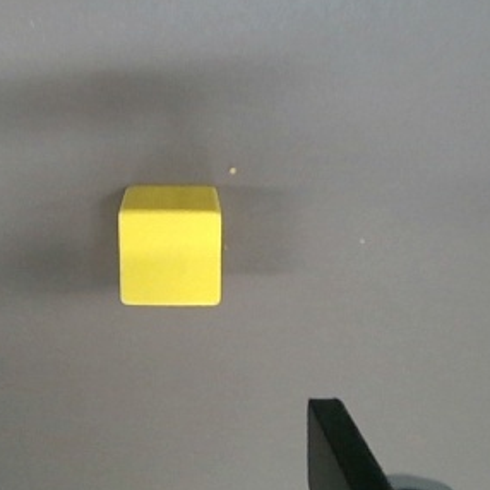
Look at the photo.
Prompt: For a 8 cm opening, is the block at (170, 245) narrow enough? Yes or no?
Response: yes

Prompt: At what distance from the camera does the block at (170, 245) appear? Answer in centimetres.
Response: 32.1 cm

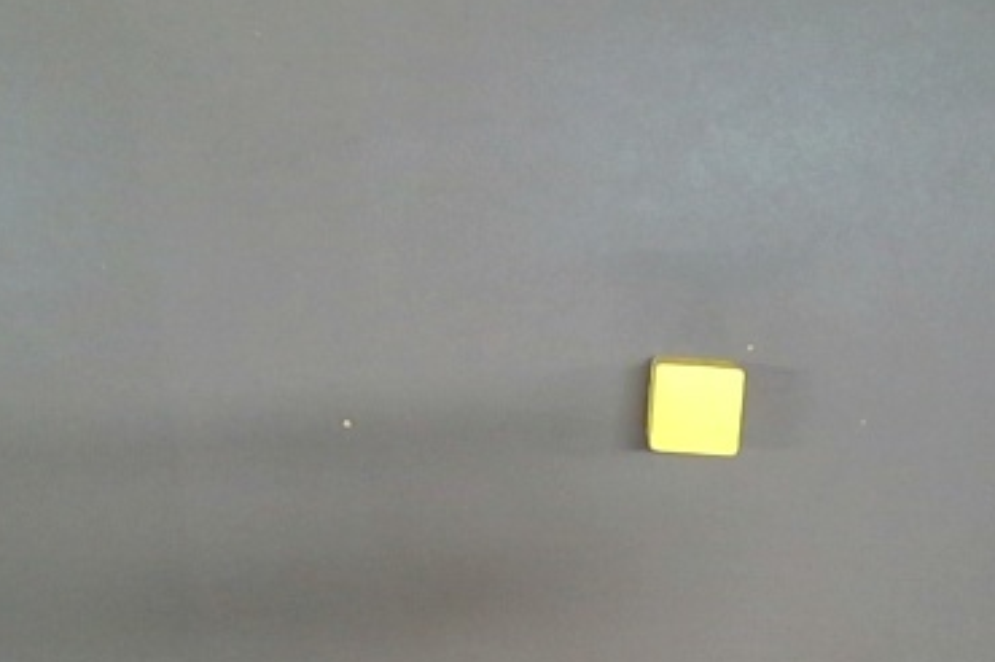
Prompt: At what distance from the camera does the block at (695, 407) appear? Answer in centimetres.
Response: 58.8 cm

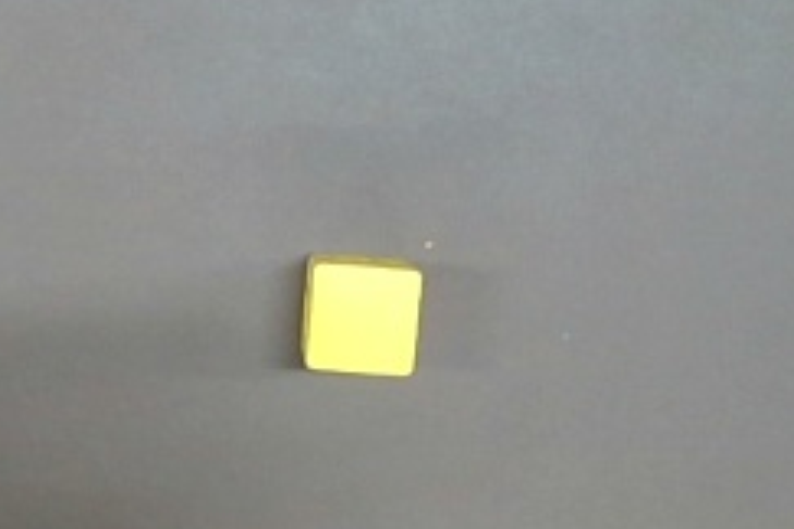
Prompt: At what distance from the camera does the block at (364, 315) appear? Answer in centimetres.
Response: 58.4 cm

